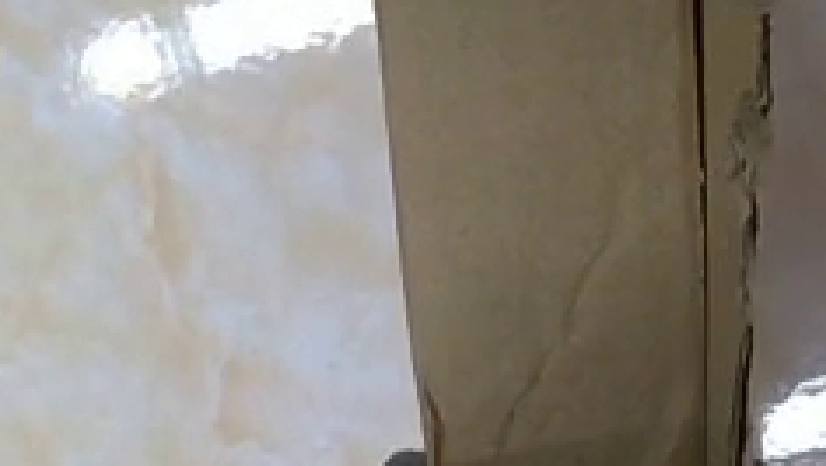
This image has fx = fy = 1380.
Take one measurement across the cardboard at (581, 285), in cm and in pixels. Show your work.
Real span ≈ 3.2 cm
Opposite edges: (407, 295), (746, 276)
Apparent span = √((746 - 407)² + (295 - 276)²) = 340 px
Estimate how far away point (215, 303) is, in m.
0.270
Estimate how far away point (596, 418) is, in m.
0.126
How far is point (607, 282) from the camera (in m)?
0.123
